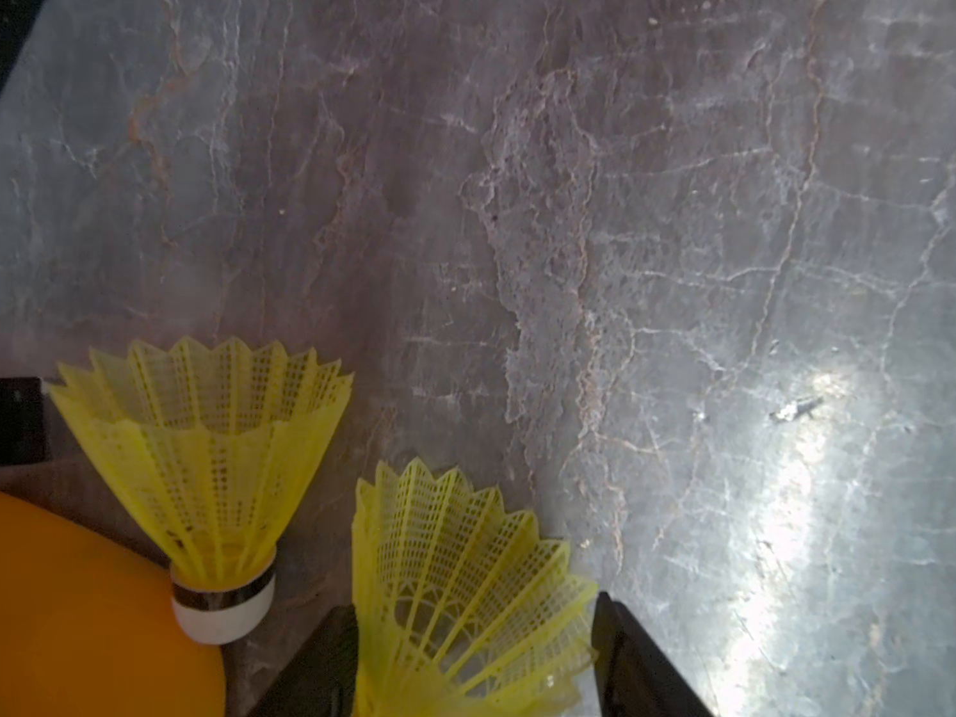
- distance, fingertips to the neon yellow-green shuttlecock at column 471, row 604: 25 mm
